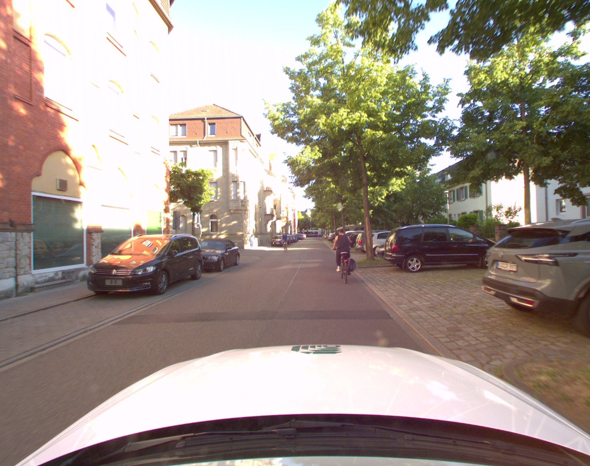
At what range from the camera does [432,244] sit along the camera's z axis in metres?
10.9

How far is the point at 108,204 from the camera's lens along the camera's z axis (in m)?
12.1

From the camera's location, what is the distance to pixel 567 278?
3.78 meters

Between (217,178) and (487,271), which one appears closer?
(487,271)

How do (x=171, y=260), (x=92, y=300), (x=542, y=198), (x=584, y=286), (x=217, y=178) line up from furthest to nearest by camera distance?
(x=217, y=178), (x=542, y=198), (x=171, y=260), (x=92, y=300), (x=584, y=286)

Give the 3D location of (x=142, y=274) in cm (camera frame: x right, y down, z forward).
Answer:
(-386, 104, 790)

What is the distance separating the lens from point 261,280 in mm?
10197

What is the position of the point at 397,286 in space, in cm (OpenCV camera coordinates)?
(287, 148, 827)

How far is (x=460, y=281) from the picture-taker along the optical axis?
841 centimetres

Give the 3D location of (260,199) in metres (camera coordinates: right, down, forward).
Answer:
(-4.78, -4.73, 42.55)

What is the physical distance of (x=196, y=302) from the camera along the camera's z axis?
7.23 m

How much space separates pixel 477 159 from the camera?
12088mm

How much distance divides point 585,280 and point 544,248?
0.61 metres

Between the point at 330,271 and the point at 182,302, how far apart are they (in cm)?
647

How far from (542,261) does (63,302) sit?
965 cm

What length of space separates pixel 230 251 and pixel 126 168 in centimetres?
563

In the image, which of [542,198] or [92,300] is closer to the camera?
[92,300]

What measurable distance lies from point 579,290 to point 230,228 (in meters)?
31.8

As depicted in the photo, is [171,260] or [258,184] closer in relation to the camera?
[171,260]

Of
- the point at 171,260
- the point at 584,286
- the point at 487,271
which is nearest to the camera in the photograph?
the point at 584,286

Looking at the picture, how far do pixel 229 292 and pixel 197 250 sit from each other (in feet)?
11.8

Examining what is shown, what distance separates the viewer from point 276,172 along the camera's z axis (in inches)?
2169

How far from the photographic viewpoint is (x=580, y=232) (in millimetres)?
3995
